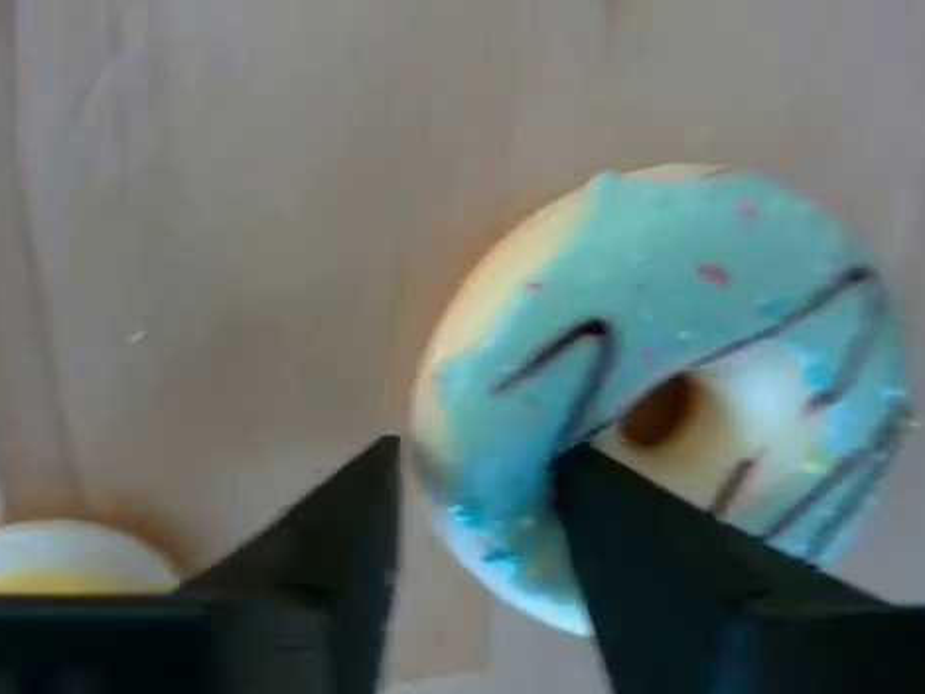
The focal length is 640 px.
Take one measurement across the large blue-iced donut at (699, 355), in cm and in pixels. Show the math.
True size ≈ 8.4 cm
Opposite edges: (415, 456), (896, 318)
Size in pixels = √((896 - 415)² + (456 - 318)²) = 500 px
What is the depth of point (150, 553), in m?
0.125
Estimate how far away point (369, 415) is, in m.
0.130
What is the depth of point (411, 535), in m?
0.139
